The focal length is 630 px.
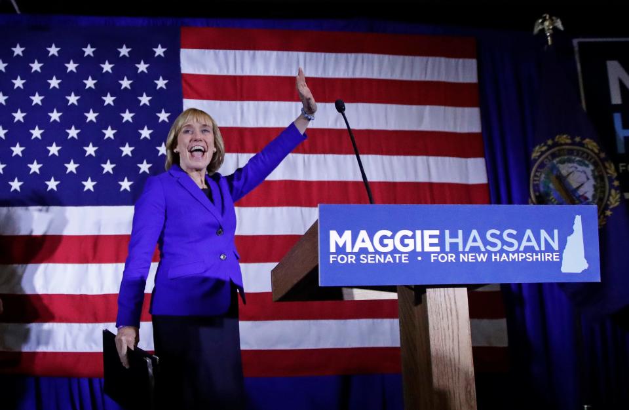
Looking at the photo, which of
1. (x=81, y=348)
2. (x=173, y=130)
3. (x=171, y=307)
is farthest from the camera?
(x=81, y=348)

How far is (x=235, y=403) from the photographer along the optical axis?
1.67 m

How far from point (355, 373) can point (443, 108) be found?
1530 mm

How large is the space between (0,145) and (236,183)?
1778 millimetres

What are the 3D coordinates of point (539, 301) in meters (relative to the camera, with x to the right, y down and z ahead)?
(1.23, 0.53, 3.46)

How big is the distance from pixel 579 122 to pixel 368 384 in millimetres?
1774

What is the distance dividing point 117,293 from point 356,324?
119cm

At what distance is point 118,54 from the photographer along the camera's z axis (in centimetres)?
338

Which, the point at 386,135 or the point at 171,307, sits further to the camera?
the point at 386,135

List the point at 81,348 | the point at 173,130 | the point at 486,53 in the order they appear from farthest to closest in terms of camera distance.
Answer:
the point at 486,53 → the point at 81,348 → the point at 173,130

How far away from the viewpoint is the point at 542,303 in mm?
3477

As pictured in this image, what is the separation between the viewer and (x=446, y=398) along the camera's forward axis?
992 millimetres

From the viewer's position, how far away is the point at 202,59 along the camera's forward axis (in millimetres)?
3404

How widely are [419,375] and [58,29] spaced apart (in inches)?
119

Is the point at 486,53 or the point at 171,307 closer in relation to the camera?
the point at 171,307

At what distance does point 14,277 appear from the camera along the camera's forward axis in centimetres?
306

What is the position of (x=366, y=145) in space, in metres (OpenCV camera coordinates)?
(0.28, -0.32, 3.42)

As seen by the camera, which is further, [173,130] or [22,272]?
[22,272]

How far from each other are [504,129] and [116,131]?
7.03 ft

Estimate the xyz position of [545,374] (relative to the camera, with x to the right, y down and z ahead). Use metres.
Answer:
(1.24, 0.91, 3.39)

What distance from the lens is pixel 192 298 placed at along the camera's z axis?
1685 mm

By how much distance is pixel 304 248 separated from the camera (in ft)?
3.71

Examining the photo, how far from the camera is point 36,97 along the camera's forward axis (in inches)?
129
